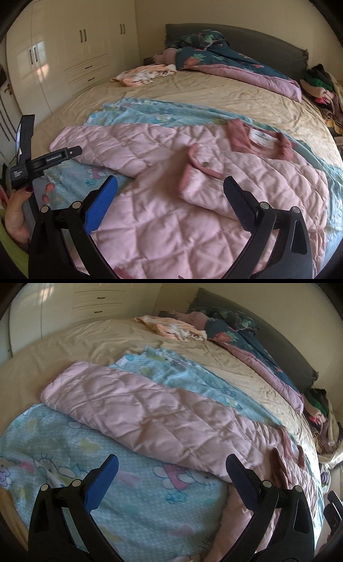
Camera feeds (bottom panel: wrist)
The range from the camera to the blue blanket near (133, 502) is 136 mm.
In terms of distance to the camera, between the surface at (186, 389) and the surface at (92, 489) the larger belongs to the surface at (186, 389).
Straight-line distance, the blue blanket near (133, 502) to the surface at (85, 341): 515 mm.
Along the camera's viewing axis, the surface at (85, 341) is 346 mm out.
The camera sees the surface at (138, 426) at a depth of 184 mm.
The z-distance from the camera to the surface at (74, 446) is 154 mm.
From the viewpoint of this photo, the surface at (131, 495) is 142 mm away.
